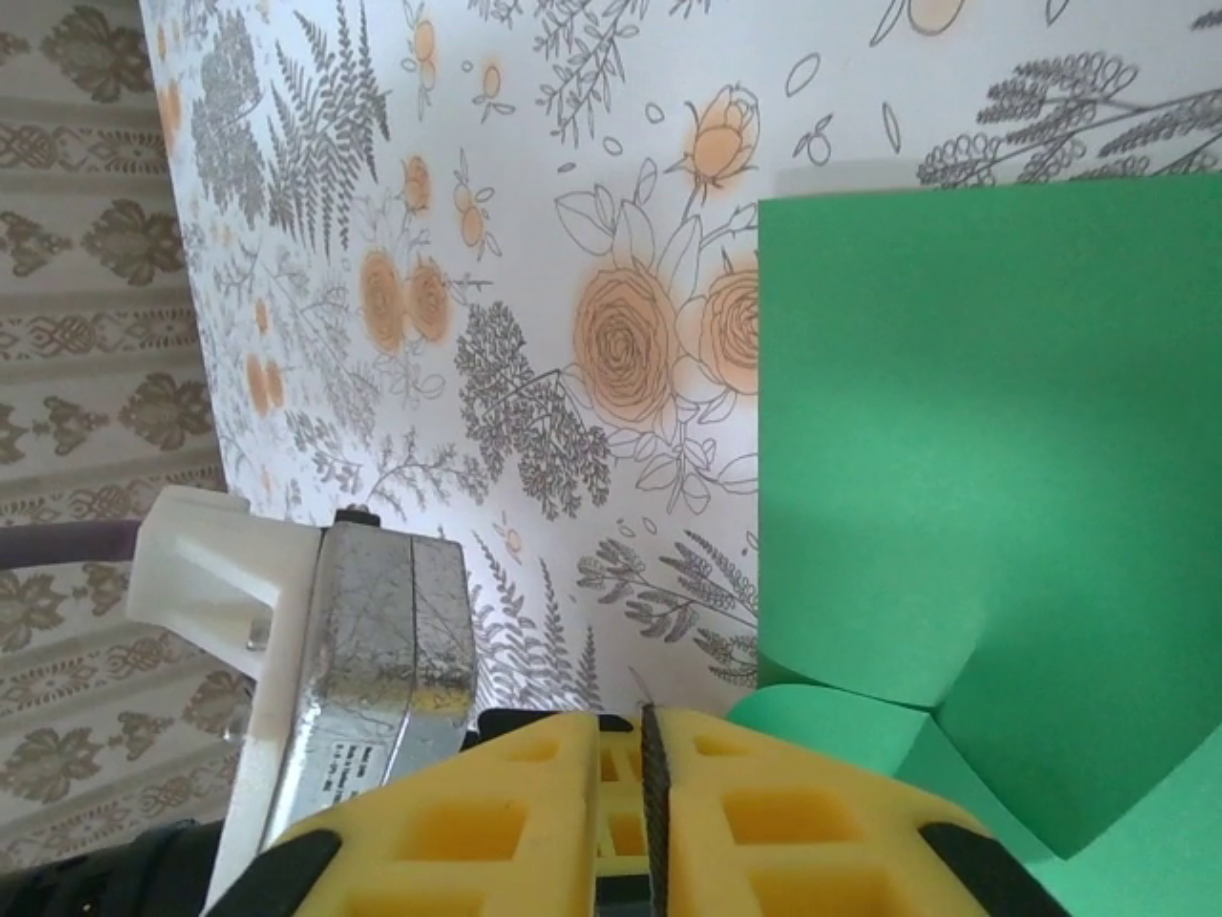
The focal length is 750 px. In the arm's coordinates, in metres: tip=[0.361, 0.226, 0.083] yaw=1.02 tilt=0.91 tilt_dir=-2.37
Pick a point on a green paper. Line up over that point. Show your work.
Green paper: pixel (990, 415)
Where the gripper would land: (922, 588)
Offset right in the image: about 0.010 m
Offset up in the image: about 0.034 m
Image right, in the arm's axes = (cos(yaw), sin(yaw)) = (cos(1.02), sin(1.02)) = (0.523, 0.852)
Image up, in the arm's axes = (-sin(yaw), cos(yaw)) = (-0.852, 0.523)
Move = offset right * image right + offset up * image up = 0.010 * (0.523, 0.852) + 0.034 * (-0.852, 0.523) = (-0.024, 0.026) m
New position = tip + move = (0.361, 0.226) + (-0.024, 0.026) = (0.337, 0.252) m
Length of the move = sqrt((-0.024)^2 + 0.026^2) = 0.035 m
Lined up before moving (within 0.02 m)? 0.035 >= 0.02, so no
